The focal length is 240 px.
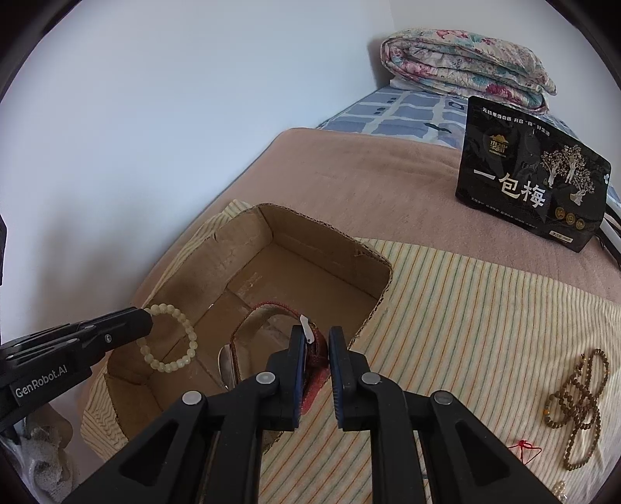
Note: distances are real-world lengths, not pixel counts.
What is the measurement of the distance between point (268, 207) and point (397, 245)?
0.477 ft

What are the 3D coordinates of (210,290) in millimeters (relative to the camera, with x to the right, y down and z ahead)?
(-113, 24, 247)

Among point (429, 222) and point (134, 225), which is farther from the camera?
point (134, 225)

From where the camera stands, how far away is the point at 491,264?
0.208 m

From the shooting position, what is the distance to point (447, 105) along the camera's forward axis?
560mm

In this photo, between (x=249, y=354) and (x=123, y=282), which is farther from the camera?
(x=123, y=282)

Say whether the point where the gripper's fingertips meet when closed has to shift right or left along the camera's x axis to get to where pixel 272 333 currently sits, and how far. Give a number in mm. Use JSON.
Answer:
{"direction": "left", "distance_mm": 39}

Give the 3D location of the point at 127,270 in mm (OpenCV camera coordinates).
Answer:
(-304, 1, 305)

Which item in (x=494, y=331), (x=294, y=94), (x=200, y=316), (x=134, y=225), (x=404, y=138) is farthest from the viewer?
(x=294, y=94)

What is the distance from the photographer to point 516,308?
0.175 meters

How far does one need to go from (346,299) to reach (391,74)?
124.9 centimetres

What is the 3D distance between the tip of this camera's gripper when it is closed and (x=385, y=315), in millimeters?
106

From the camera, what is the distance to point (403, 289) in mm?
222

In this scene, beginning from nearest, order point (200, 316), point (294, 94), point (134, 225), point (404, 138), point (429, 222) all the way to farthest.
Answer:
1. point (200, 316)
2. point (429, 222)
3. point (134, 225)
4. point (404, 138)
5. point (294, 94)

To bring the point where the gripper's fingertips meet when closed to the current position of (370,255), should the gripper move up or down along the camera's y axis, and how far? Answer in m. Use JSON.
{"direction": "up", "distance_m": 0.048}

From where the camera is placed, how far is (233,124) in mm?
379

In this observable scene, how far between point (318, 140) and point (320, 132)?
0.039 meters

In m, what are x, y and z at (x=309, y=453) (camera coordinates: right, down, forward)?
(-0.003, 0.150, 0.153)

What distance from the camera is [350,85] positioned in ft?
2.087

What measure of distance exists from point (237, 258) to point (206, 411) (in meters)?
0.213

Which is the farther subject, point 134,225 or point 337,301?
point 134,225

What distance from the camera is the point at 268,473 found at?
0.479 ft

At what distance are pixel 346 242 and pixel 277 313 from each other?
3.57 inches

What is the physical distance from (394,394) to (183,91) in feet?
1.494

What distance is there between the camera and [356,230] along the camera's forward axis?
0.925 ft

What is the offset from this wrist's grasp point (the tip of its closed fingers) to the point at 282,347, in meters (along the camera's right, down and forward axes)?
(-0.028, 0.034, 0.077)

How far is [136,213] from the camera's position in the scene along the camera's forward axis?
0.292 meters
